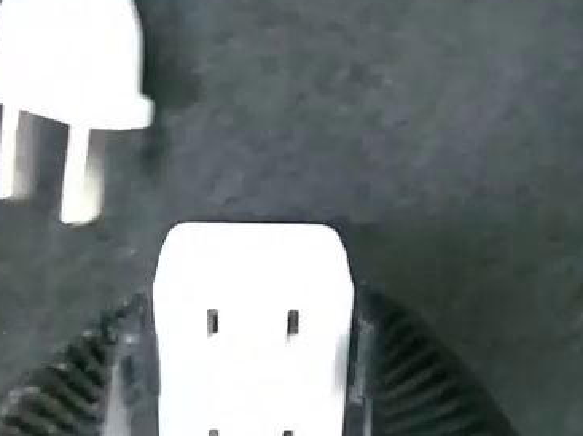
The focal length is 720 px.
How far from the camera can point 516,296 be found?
0.124 m

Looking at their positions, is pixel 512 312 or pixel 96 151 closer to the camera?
pixel 96 151

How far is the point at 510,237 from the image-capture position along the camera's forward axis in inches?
4.72

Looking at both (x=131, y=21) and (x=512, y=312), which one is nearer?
(x=131, y=21)

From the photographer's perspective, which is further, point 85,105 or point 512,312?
point 512,312

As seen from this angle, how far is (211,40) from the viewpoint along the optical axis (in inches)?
4.21

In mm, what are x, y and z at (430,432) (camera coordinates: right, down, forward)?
(18, 28, 96)

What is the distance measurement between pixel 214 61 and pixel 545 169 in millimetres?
54

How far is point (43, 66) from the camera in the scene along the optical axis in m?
0.096

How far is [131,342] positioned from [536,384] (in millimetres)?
71

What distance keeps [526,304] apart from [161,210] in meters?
0.063

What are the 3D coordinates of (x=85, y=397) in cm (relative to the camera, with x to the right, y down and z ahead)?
(-2.9, 2.5, 10.0)

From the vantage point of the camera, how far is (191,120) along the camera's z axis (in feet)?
0.366

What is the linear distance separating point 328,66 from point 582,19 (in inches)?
1.43

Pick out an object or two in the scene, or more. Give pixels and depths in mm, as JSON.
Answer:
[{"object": "smooth white rectangular outlet socket", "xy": [250, 400], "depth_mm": 120}, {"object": "white two-prong plug", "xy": [66, 32], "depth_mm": 96}, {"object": "black cloth", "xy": [531, 89], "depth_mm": 111}]

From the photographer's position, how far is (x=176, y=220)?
118 mm

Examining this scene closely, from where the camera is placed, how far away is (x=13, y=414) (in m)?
0.097

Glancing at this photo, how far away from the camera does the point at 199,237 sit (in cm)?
11.7
